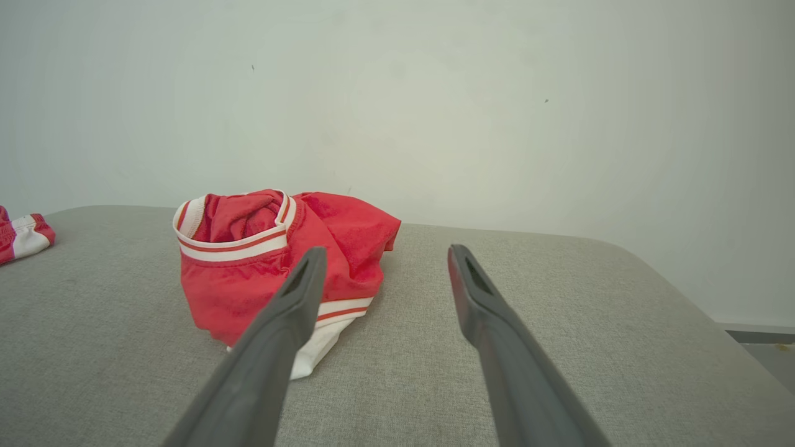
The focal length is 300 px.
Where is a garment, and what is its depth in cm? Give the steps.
Pixel: (246, 234)
Edges: (176, 212), (366, 309)
Size in the image = sqrt((366 - 176)**2 + (309 - 212)**2) = 213 px
Physical size ~ 19.5 cm
Depth = focal length * physical size / size in the image = 300 * 19.5 / 213 = 27.5 cm
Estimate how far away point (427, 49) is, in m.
0.56
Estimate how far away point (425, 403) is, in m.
0.22
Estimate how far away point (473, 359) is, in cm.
25.7
